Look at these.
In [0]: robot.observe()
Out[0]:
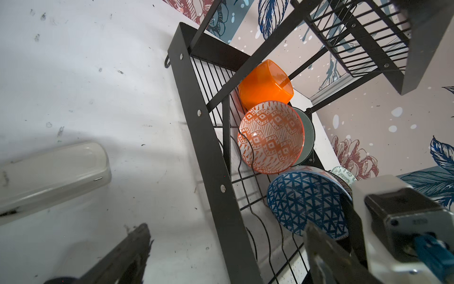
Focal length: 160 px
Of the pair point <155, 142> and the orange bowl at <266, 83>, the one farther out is the orange bowl at <266, 83>.
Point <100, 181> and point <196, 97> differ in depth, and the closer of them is point <100, 181>.
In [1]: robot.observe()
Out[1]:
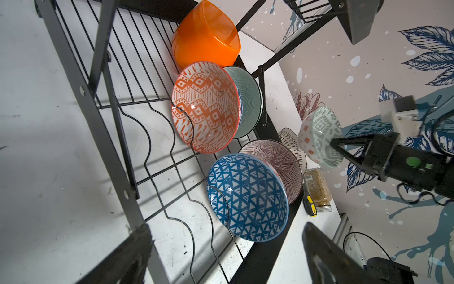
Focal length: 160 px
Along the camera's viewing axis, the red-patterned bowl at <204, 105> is 26.8 centimeters out.
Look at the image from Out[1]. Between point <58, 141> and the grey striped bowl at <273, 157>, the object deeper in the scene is the grey striped bowl at <273, 157>.
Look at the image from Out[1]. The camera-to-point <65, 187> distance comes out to 15.6 centimeters.
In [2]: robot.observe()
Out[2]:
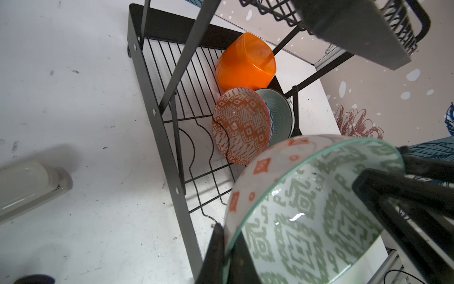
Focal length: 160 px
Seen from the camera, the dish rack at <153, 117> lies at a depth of 21.3 centimeters.
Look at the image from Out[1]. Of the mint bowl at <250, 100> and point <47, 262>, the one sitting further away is the mint bowl at <250, 100>.
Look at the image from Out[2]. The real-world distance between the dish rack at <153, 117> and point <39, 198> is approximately 13.3 centimeters.
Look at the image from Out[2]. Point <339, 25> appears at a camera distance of 6.5 centimeters.
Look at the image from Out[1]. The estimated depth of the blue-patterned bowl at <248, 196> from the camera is 23.5 centimeters.
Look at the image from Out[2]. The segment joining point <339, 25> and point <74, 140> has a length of 27.2 centimeters.
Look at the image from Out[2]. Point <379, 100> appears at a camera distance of 58.9 centimeters.
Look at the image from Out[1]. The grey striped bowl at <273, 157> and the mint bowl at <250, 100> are 9.7 centimeters apart.
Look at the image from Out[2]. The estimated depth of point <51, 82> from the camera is 20.3 centimeters.
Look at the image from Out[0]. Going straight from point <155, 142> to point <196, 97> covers 7.9 centimeters.
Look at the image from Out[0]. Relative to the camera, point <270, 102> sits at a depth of 26.9 centimeters.
